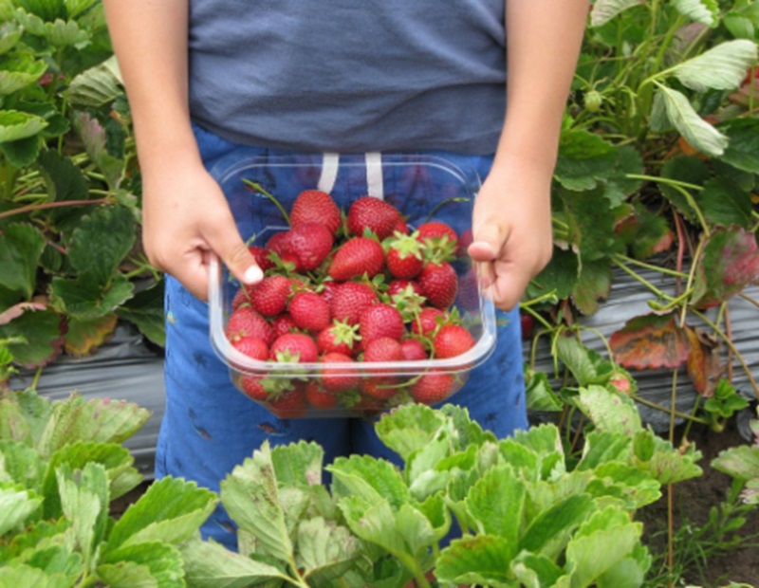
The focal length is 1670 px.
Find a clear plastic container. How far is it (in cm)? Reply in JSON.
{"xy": [351, 183], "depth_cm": 106.0}
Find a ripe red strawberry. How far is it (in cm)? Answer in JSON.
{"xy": [357, 259], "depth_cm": 101.1}
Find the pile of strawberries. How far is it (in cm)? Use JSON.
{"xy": [351, 310], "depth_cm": 98.2}
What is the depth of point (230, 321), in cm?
99.8
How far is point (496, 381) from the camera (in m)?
1.123
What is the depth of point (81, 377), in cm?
148.7
